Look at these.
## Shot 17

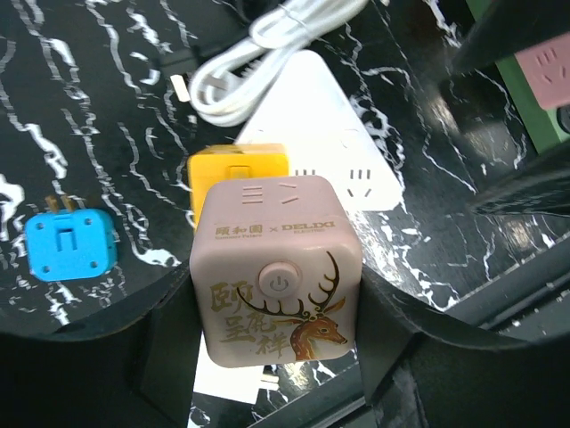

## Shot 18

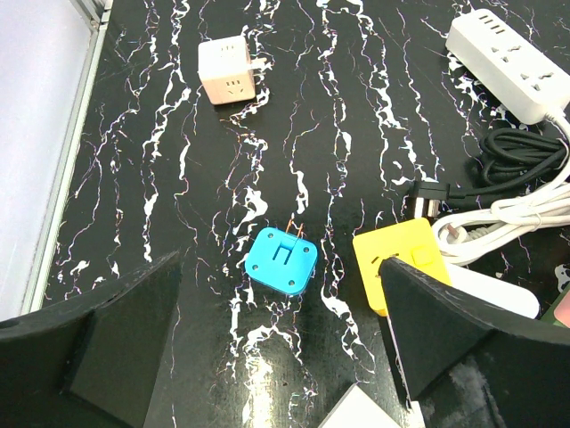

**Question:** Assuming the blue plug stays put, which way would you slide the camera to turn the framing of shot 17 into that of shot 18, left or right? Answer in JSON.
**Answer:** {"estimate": "left"}

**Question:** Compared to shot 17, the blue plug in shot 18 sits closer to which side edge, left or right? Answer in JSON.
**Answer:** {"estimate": "right"}

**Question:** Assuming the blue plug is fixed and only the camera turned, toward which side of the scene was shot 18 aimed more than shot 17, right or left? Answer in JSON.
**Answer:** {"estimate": "left"}

